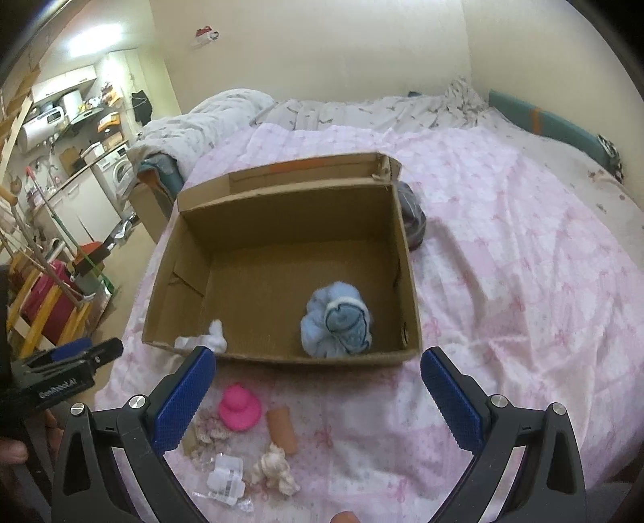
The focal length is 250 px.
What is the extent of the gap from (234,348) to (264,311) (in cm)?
6.3

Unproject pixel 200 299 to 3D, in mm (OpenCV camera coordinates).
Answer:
(-180, 31, 342)

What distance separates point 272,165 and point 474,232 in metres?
0.379

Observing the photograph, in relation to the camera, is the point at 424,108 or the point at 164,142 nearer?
the point at 164,142

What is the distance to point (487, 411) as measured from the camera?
57 millimetres

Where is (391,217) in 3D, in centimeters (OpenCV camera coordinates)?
(8.6, -7.5, 28.6)

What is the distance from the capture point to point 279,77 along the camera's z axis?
1.198 metres

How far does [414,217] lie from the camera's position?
1.082 feet

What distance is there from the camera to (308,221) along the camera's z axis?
317mm

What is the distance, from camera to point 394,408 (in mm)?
211

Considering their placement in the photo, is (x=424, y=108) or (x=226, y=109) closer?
(x=226, y=109)

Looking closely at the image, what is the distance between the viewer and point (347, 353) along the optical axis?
25.1cm

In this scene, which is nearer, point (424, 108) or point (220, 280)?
point (220, 280)

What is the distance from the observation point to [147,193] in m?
0.756

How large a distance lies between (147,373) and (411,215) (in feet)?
1.472

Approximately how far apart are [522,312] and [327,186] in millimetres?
288

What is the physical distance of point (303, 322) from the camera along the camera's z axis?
27.8 centimetres
